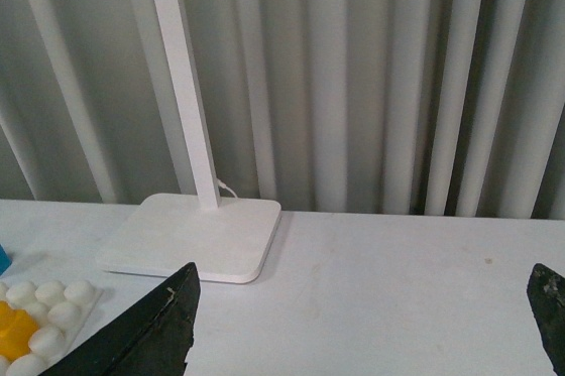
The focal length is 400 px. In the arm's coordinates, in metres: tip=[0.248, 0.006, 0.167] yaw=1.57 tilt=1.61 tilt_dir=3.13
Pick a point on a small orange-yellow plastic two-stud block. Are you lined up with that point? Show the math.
Small orange-yellow plastic two-stud block: at (18, 325)
Spot straight below the gripper: below the image
Offset right in the image ≈ -0.292 m
Offset up in the image ≈ 0.184 m
Image right, in the arm's axes = (cos(yaw), sin(yaw)) = (cos(1.57), sin(1.57)) = (0.001, 1.000)
Image up, in the arm's axes = (-sin(yaw), cos(yaw)) = (-1.000, 0.001)
Move = offset right × image right + offset up × image up = -0.292 × (0.001, 1.000) + 0.184 × (-1.000, 0.001) = (-0.184, -0.292) m
New position = tip + move = (0.248, 0.006) + (-0.184, -0.292) = (0.064, -0.286) m
Distance to move = √((-0.184)² + (-0.292)²) = 0.345 m
Lined up (within 0.02 m)? 0.345 ≥ 0.02, so no
